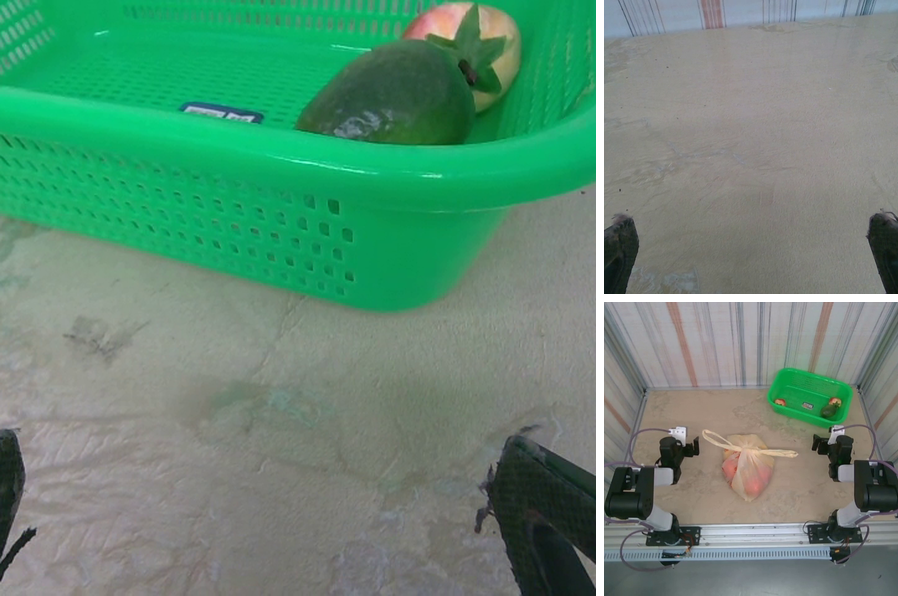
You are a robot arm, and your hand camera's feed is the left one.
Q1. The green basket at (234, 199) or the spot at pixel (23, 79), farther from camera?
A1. The spot at pixel (23, 79).

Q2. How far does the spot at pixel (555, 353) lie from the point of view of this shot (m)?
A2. Depth: 0.183 m.

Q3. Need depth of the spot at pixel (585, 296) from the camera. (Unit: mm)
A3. Maybe 198 mm.

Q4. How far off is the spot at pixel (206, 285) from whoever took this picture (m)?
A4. The camera is 0.209 m from the spot at pixel (206, 285).

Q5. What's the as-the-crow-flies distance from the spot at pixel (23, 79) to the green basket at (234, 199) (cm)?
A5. I get 27.2 cm.

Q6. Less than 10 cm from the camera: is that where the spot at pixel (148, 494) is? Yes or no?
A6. no

